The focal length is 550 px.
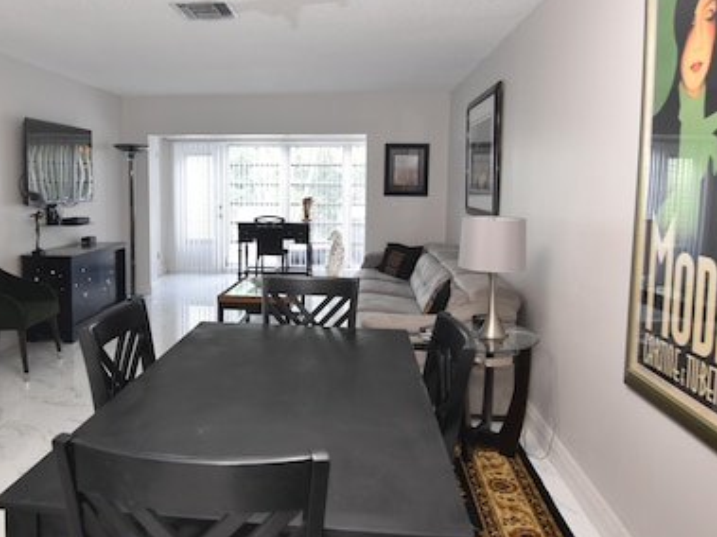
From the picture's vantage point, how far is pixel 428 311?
367cm

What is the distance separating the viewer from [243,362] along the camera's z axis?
6.52ft

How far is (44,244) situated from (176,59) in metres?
2.07

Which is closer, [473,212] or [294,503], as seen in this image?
[294,503]

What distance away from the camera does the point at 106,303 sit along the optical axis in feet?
17.0

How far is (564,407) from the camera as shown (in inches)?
111

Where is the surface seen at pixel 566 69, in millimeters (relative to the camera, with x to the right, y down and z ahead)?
(989, -967, 2722)

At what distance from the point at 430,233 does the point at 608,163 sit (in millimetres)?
4228

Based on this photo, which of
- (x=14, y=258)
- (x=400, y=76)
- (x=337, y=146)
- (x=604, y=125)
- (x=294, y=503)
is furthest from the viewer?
(x=337, y=146)

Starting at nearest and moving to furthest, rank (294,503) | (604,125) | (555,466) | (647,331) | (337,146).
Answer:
(294,503)
(647,331)
(604,125)
(555,466)
(337,146)

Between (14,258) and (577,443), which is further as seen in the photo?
(14,258)

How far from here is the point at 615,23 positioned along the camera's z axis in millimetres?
2197

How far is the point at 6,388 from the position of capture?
139 inches

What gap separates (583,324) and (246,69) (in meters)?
3.67

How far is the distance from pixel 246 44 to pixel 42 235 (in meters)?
2.56

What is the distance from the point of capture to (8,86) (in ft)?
13.6

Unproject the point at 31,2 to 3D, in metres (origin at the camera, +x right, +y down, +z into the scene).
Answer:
(-1.87, -1.52, 2.90)

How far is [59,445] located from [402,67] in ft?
15.0

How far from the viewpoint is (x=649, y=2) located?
1905mm

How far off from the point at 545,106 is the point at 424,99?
3431 millimetres

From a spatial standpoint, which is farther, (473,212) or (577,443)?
(473,212)

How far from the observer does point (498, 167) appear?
13.1 ft

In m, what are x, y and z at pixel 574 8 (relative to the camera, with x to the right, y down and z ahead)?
(1.00, -1.22, 2.63)
